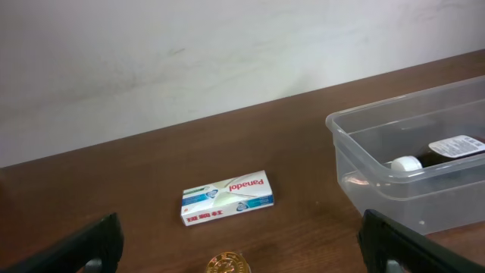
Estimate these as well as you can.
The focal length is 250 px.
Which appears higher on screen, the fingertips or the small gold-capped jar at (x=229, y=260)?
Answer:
the fingertips
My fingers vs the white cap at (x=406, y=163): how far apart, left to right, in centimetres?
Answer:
19.1cm right
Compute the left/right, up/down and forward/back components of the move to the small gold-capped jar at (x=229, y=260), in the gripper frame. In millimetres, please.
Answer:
11mm left; 120mm down; 75mm forward
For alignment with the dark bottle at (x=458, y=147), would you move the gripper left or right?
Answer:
right
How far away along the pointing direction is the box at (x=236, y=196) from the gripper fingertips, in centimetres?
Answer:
about 18.8cm
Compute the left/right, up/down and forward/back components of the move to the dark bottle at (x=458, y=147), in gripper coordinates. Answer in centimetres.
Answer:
26.6cm right; 7.2cm down; 19.5cm forward
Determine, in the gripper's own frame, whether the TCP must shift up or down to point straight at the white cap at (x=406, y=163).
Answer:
down
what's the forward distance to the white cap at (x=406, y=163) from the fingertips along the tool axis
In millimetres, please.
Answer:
about 172mm
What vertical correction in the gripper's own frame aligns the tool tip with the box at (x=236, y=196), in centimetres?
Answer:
14.1cm down
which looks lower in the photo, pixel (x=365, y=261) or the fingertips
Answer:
pixel (x=365, y=261)
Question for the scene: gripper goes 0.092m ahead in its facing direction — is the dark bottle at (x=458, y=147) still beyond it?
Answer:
yes
